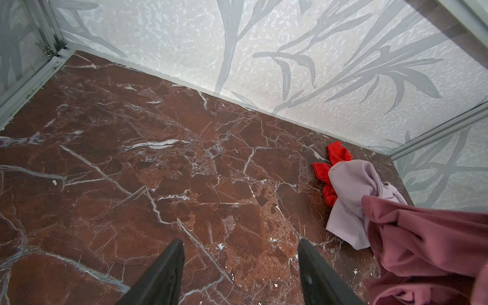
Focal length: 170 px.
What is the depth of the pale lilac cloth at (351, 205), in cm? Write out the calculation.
Actual size: about 16.8 cm
Edge pixels: (329, 231), (378, 174)
Apparent size = sqrt((378 - 329)^2 + (231 - 174)^2) = 75 px
Distance = focal length * actual size / apparent size = 170 * 16.8 / 75 = 38.1 cm
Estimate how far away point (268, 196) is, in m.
0.404
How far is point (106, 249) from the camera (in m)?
0.251
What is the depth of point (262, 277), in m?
0.316
